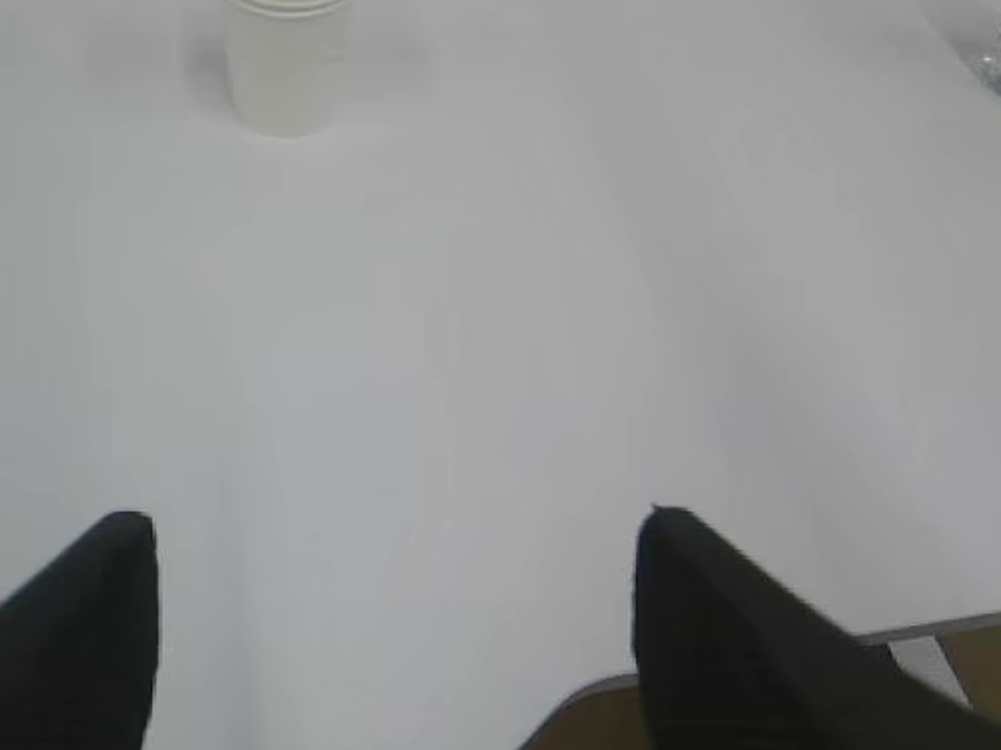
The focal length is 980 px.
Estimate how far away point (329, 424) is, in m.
0.41
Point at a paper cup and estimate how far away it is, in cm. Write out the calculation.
Position in the image: (285, 27)
Endpoints: (223, 29), (346, 29)
Span in the image = 346 − 223 = 123 px
Actual span ≈ 6.0 cm
Depth = focal length × actual span ÷ span in the image = 980 × 6.0 ÷ 123 = 47.8 cm
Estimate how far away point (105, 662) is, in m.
0.10
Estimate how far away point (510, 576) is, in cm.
38.0
